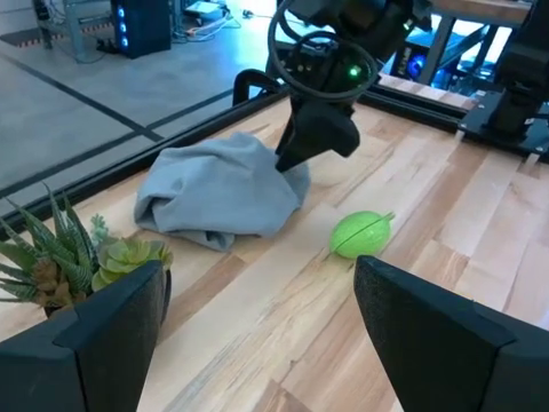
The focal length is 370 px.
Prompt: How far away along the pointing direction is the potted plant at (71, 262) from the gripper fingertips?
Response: 14.9 cm

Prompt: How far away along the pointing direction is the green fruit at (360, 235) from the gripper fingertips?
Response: 26.1 cm

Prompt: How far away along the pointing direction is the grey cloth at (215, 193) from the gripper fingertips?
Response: 29.7 cm

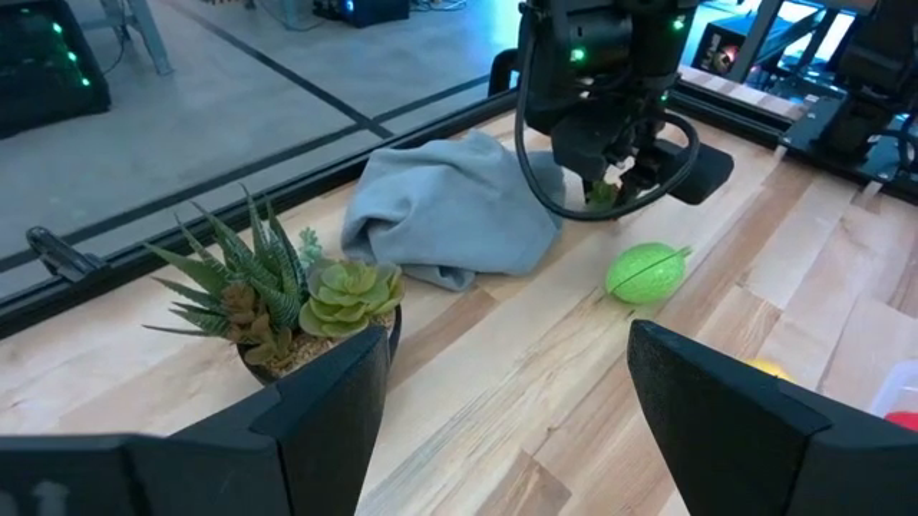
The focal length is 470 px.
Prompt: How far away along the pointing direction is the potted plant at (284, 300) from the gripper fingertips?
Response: 14.2 cm

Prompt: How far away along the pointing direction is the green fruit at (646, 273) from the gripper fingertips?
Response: 25.8 cm

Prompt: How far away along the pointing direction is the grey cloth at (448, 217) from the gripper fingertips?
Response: 28.4 cm

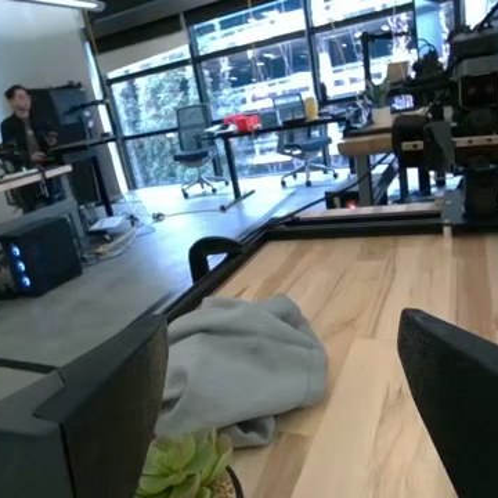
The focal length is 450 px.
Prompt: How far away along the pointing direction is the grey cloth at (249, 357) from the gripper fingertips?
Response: 23.6 cm

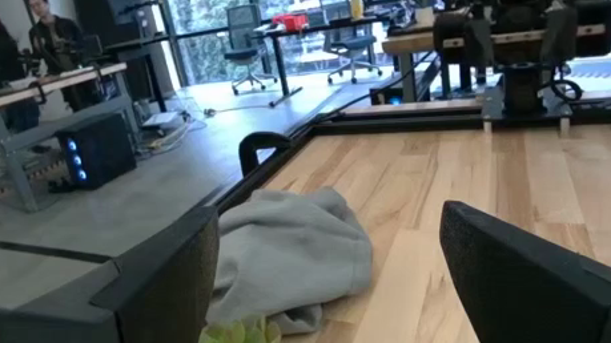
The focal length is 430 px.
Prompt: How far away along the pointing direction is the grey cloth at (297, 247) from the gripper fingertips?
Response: 23.6 cm

